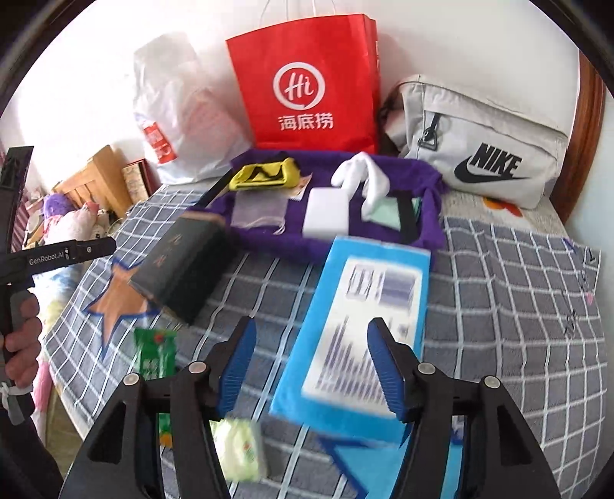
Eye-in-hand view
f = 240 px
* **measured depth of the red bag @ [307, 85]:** 0.291 m
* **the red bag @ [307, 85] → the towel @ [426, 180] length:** 0.232 m
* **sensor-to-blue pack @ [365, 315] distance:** 0.161 m
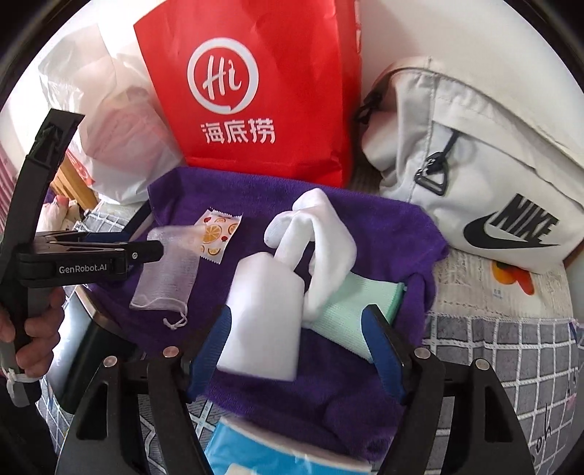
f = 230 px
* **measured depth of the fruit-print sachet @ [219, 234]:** 0.235 m
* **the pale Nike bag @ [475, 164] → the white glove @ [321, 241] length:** 0.153 m
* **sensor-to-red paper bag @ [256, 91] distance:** 0.167 m
